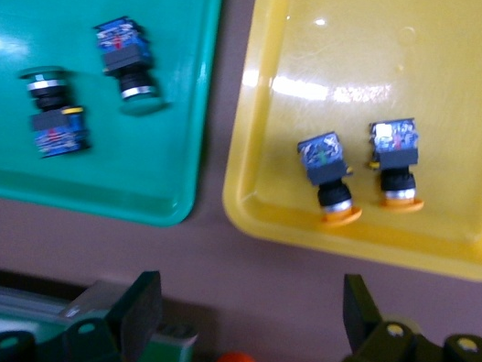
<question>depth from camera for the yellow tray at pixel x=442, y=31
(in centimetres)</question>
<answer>30.8 centimeters.</answer>
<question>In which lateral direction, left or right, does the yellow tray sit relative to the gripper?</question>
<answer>Right.</answer>
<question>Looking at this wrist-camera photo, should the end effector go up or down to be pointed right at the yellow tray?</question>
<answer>Up.</answer>
